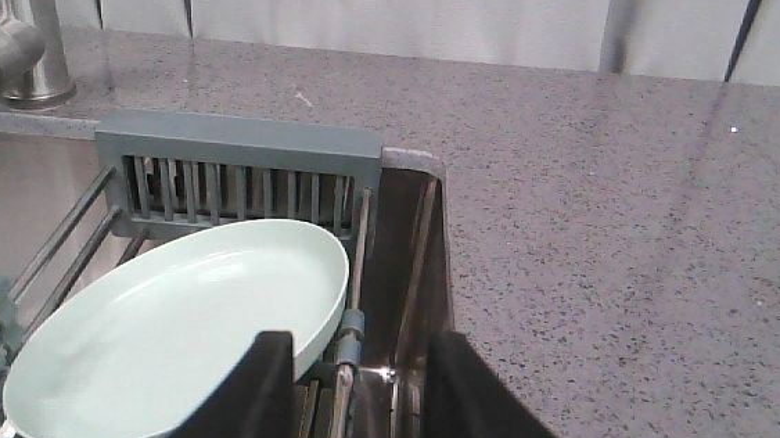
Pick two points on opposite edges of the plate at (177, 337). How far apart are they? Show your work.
Physical size ~ 17.9 cm
Edges: (9, 421), (345, 254)
Size in pixels = sqrt((345 - 9)**2 + (421 - 254)**2) = 375 px
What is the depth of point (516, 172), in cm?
45.7
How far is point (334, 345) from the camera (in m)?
0.333
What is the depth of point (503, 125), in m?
0.519
